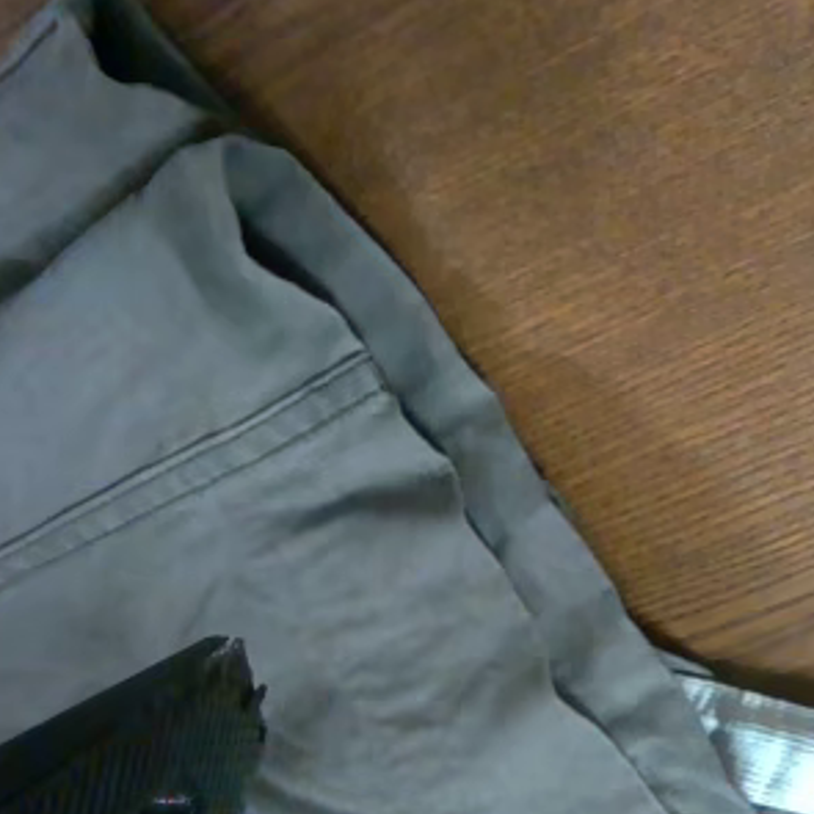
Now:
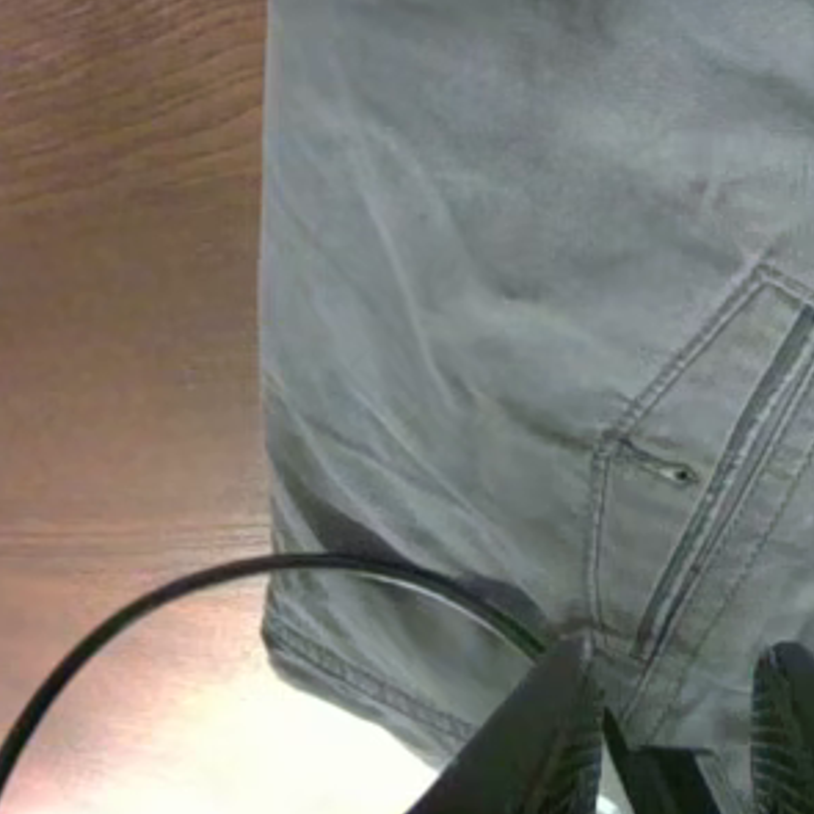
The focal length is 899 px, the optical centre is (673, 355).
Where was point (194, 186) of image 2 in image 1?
out of view
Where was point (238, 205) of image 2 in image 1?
out of view
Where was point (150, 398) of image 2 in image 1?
out of view
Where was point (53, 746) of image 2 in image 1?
out of view
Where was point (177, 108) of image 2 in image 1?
out of view
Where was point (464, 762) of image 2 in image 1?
on the gripper
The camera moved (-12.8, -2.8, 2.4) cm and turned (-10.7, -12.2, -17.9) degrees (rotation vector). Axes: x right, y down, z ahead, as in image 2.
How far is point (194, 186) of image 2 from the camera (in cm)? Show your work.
Match in image 1: out of view, so can't triangulate
Estimated depth: about 29.6 cm
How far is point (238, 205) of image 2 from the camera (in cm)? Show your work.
Match in image 1: out of view, so can't triangulate
Estimated depth: about 29.1 cm
